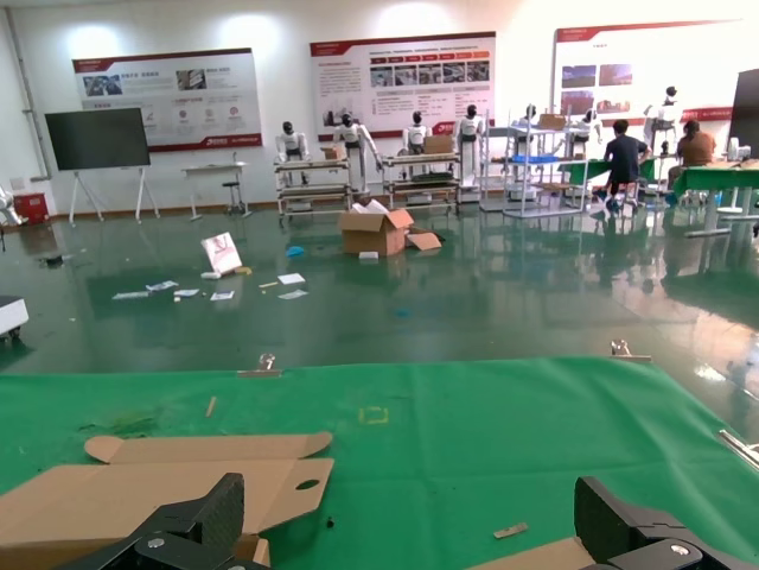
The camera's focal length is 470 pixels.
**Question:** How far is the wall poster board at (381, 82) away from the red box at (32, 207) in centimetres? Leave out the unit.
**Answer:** 546.7

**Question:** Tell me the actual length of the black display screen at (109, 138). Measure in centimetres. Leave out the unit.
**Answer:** 133.2

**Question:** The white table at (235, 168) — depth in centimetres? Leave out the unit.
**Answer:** 732.1

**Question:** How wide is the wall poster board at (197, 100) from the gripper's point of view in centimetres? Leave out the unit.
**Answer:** 138.9

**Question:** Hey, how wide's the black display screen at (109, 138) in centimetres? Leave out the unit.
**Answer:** 81.6

